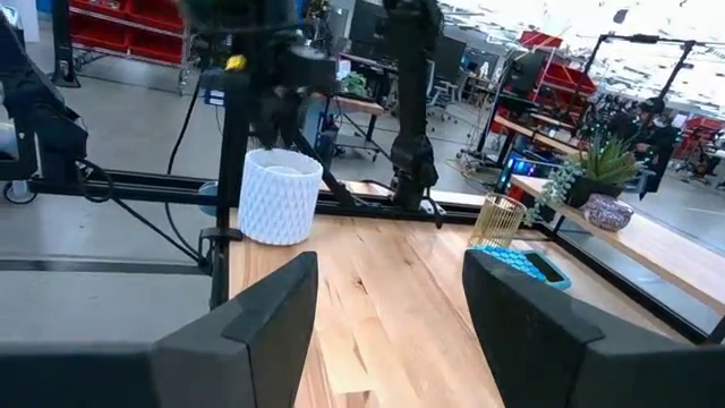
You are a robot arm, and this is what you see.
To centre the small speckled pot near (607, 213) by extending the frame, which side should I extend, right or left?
right

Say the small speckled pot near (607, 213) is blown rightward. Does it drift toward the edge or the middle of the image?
the edge

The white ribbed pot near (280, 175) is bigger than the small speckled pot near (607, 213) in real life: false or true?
true

